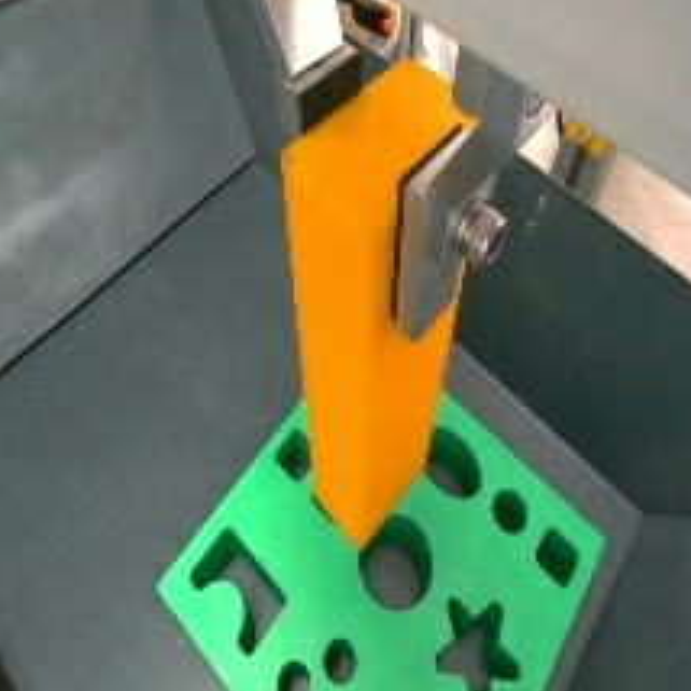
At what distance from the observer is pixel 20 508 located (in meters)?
0.42

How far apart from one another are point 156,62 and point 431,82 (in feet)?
1.58

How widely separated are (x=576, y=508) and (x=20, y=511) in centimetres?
46.8

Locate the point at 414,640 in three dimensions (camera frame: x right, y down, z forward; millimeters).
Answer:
(47, 148, 333)

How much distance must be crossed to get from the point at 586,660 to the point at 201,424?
1.125ft

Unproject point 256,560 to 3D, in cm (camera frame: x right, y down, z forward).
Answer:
(-6.3, 11.4, 35.5)

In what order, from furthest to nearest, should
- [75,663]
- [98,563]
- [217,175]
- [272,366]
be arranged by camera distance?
1. [217,175]
2. [272,366]
3. [98,563]
4. [75,663]

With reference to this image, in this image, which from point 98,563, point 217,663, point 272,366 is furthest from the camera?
point 272,366

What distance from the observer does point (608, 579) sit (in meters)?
0.40

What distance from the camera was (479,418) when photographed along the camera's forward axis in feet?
1.51

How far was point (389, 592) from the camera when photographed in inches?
15.42

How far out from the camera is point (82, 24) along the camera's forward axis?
50.1 cm

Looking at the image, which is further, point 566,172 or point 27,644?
point 566,172

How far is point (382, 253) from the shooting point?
0.412ft

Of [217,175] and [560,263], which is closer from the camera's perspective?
[560,263]

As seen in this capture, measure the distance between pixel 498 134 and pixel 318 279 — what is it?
59mm

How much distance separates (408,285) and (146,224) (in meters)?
0.47

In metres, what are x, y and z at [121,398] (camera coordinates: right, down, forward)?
(-0.207, 0.037, 0.465)

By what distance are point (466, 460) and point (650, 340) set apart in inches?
6.00

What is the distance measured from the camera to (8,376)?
1.554ft

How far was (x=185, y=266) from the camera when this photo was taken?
1.747 ft

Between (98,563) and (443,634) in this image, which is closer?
(443,634)

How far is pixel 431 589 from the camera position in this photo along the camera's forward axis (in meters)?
0.35
